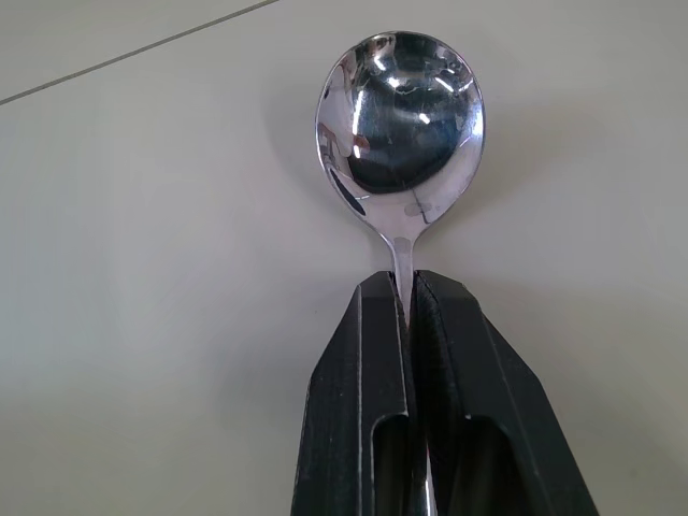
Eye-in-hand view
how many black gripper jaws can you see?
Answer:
there are two black gripper jaws.
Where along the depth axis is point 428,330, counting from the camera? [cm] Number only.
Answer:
7.3
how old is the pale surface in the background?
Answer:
i can't tell how old the surface is from a photo.
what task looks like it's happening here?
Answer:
it looks like a metal spoon is being picked up or put down.
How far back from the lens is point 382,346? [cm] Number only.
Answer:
6.7
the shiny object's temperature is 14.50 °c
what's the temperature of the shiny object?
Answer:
14.50 °c
